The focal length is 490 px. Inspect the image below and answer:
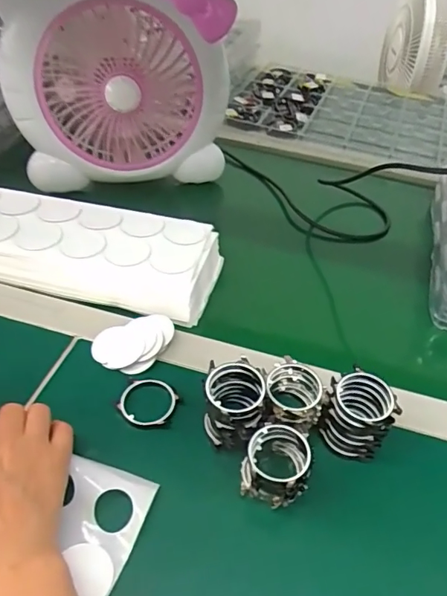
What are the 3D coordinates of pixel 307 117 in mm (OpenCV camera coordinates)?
(143, -306, 828)

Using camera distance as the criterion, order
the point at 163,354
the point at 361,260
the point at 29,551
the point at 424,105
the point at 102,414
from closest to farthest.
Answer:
the point at 29,551
the point at 102,414
the point at 163,354
the point at 361,260
the point at 424,105

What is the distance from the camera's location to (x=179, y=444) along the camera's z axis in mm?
393

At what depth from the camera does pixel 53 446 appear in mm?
356

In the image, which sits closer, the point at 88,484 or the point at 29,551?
the point at 29,551

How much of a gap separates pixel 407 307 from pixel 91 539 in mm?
463

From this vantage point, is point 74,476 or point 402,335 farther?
point 402,335

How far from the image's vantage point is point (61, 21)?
56.4cm

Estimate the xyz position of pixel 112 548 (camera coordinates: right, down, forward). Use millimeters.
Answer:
(-76, 172, 333)

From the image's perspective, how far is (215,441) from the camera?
39.1 cm

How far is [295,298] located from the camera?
2.193 ft

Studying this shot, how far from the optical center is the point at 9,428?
345mm

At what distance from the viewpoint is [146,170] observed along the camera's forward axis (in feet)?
2.091

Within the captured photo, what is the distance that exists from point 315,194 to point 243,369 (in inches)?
15.68

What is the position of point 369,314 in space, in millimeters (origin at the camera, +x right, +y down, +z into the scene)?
(196, 22, 644)

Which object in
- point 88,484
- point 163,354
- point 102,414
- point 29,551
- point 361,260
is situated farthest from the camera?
point 361,260

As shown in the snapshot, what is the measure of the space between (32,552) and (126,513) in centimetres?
7.1

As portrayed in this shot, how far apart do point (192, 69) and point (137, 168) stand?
0.447 ft

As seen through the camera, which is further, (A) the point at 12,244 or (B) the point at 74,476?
(A) the point at 12,244

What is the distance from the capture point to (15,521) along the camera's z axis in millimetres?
302

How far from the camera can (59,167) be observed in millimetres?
633

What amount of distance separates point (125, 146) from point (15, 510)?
50.3cm

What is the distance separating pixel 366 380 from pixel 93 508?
0.228 meters
